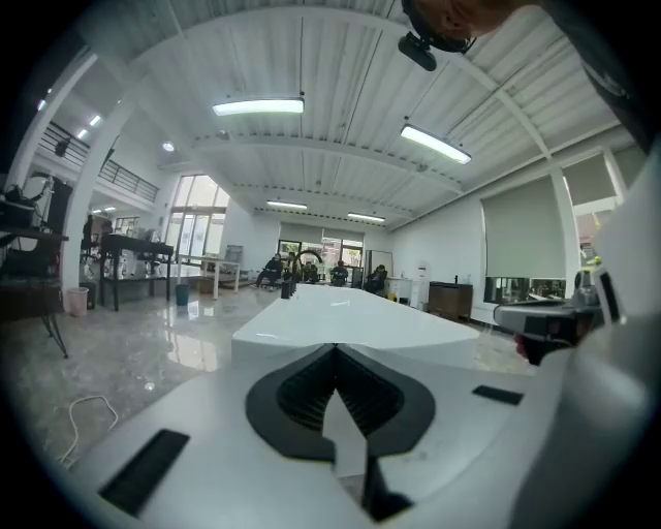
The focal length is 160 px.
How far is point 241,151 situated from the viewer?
2.549 meters

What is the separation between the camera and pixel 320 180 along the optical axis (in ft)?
11.940

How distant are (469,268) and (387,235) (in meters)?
3.336

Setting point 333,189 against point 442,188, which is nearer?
point 442,188

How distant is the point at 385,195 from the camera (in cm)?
400.0

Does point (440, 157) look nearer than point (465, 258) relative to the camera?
Yes

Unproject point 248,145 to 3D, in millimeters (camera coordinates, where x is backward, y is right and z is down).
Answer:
(-2170, -1493, -2141)

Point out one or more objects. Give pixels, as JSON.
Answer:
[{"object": "tub", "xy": [341, 323]}]

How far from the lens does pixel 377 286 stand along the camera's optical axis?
5.173 meters

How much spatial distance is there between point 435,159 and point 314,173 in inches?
101.82

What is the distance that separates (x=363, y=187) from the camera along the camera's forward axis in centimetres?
375.9

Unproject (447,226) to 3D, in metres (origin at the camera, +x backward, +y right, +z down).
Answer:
(-3.447, 2.986, -1.000)

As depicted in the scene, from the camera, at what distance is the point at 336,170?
3.172 m

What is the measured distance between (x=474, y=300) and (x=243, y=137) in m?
5.549

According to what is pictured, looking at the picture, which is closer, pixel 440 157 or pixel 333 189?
pixel 440 157

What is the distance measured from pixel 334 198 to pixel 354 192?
0.645 meters

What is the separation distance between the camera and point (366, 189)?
385.1cm

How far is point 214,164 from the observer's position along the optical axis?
2.820 meters
